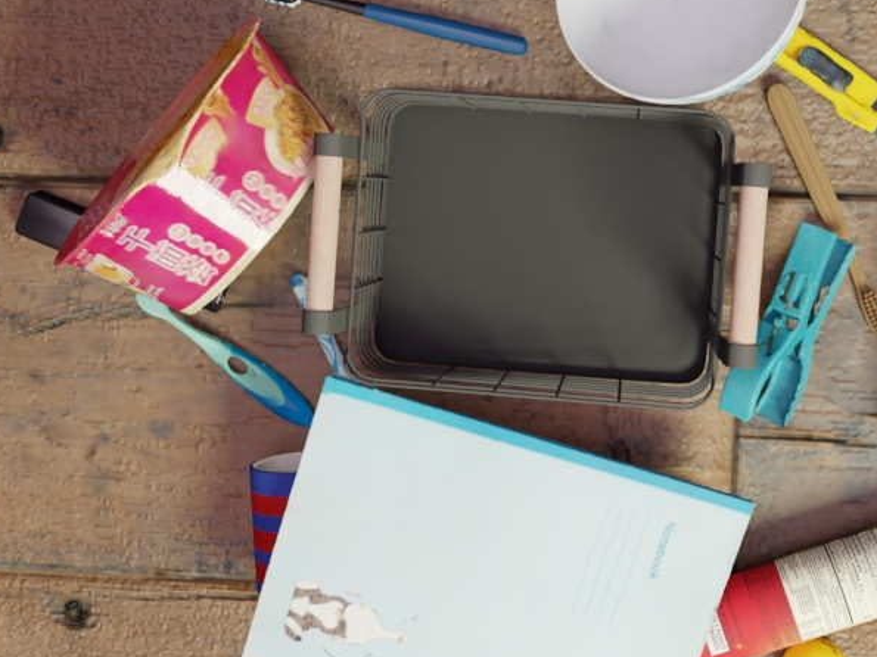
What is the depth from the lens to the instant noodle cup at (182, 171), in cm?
76.8
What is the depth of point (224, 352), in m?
0.831
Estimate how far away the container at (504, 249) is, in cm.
76.8
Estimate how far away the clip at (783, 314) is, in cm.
80.6
